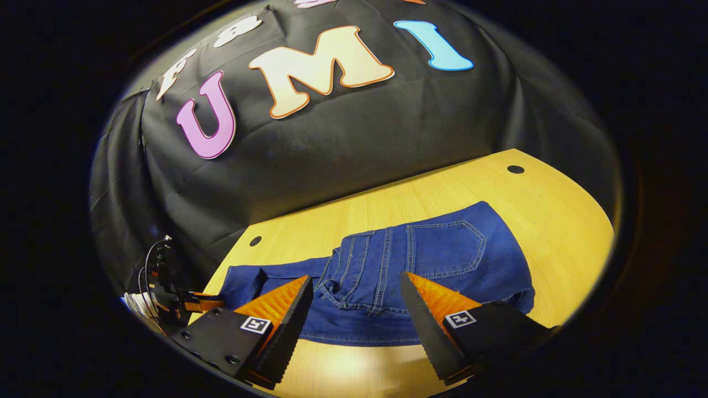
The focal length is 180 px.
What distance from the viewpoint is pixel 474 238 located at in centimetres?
22.2

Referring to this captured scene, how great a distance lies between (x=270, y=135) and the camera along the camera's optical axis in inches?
17.14

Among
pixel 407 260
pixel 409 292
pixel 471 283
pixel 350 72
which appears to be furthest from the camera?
pixel 350 72

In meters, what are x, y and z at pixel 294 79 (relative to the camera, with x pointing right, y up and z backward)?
(-0.168, 0.391, -0.349)

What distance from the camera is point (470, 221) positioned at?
0.252 metres

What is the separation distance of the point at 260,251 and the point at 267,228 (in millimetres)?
132

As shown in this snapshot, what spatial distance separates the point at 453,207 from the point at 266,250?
20.95 inches

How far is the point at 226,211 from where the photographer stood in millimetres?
584

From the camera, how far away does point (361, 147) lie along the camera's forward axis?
18.59 inches

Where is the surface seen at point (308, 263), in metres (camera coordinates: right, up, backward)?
(-0.103, -0.152, -0.361)

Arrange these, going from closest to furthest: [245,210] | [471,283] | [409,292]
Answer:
1. [409,292]
2. [471,283]
3. [245,210]

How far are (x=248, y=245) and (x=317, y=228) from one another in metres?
0.303

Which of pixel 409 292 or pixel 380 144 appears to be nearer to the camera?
pixel 409 292

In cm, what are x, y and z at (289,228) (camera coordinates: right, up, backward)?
(-21.5, -9.4, -53.9)

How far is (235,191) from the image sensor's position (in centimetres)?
53.6

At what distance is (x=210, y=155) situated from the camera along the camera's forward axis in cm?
43.4

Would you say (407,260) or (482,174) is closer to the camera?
(407,260)

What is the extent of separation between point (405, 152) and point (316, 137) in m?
0.260

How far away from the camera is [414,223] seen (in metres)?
0.307

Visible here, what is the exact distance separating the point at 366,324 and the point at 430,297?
6.00 inches

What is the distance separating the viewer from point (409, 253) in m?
0.252

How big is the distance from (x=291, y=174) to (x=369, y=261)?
1.279 feet

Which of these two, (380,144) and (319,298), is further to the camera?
(380,144)
